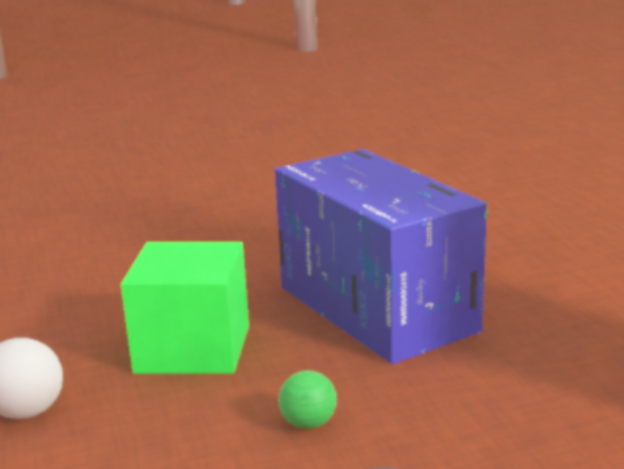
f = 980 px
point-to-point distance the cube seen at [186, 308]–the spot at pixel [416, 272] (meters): 0.122
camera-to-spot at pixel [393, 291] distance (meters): 0.516
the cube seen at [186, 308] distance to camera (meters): 0.519
